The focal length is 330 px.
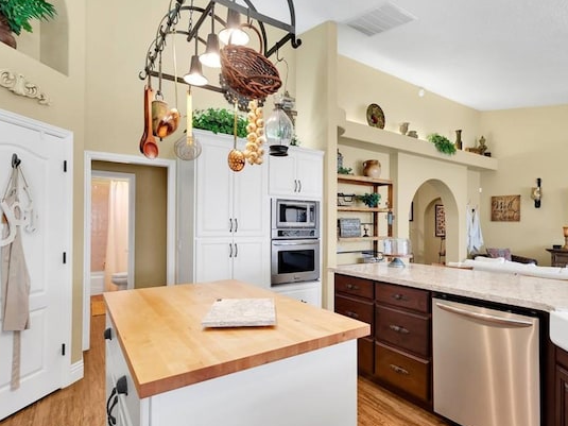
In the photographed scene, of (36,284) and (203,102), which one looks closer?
(36,284)

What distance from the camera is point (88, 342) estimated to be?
139 inches

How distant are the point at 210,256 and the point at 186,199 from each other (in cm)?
63

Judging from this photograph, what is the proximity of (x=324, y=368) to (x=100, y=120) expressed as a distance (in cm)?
315

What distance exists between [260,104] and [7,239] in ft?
6.79

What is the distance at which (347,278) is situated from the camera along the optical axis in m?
3.03

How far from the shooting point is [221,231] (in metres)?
3.19

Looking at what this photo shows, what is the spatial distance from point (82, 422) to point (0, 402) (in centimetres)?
60

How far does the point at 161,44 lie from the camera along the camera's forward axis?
1722 millimetres

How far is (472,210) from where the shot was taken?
6722 millimetres

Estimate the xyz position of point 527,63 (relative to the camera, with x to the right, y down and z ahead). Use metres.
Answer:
(3.37, -2.07, 4.59)

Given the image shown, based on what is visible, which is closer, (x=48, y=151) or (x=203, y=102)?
(x=48, y=151)

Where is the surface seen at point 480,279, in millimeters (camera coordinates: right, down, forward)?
(1458, 498, 2439)

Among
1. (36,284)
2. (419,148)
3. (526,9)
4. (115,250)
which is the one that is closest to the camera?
(36,284)

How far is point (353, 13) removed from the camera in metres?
3.68

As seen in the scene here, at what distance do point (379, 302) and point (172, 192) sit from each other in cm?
238

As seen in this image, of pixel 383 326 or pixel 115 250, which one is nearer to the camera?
pixel 383 326

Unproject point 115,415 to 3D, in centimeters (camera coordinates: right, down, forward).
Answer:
(-78, 94, 154)

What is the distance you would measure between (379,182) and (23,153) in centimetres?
415

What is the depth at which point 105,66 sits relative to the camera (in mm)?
3282

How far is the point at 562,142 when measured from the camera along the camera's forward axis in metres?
5.95

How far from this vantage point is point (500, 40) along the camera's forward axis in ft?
13.3

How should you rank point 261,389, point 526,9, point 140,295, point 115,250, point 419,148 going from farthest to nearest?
point 115,250 → point 419,148 → point 526,9 → point 140,295 → point 261,389
